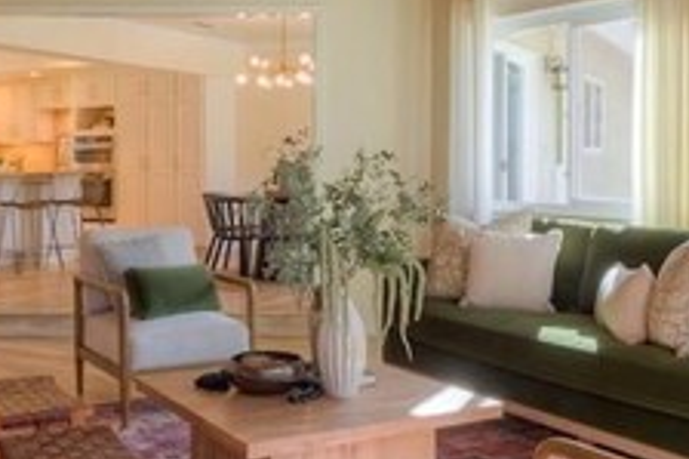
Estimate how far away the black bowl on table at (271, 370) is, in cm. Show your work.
Edges: (225, 372), (314, 373)
Physical size ≈ 31.4 cm
Size in the image = sqrt((314 - 225)^2 + (373 - 372)^2) = 89 px
Focal length ≈ 940 px
Distance from the camera = focal length * physical size / size in the image = 940 * 31.4 / 89 = 331.6 cm
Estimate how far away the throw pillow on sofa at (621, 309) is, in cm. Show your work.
Edges: (623, 264), (624, 344)
Physical size ≈ 33.1 cm
Size in the image = sqrt((624 - 623)^2 + (344 - 264)^2) = 80 px
Distance from the camera = focal length * physical size / size in the image = 940 * 33.1 / 80 = 388.9 cm
